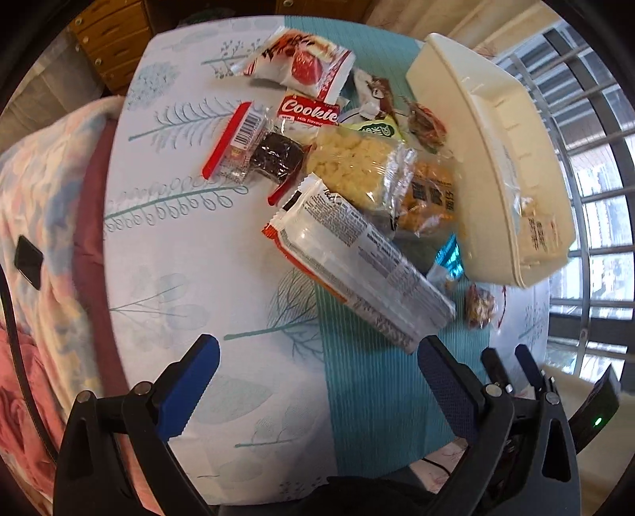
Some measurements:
[INFO] measured distance the dark cookie pack near (x=262, y=155) to the strawberry packet near (x=302, y=64): 103 millimetres
[INFO] the table near (x=191, y=246) depth estimate: 196 millimetres
[INFO] pixel (x=507, y=163) observed depth: 194 millimetres
[INFO] nearer of the small nut packet near (x=480, y=306) and the white bin near (x=492, y=151): The white bin
[INFO] the dark cookie pack near (x=262, y=155) depth value: 193 millimetres
[INFO] the strawberry packet near (x=302, y=64) range from camera: 171 millimetres
[INFO] point-to-point distance the small nut packet near (x=480, y=306)–the long cracker sleeve near (x=357, y=262): 168 millimetres
[INFO] the puffed rice bar near (x=357, y=171) depth value: 177 millimetres
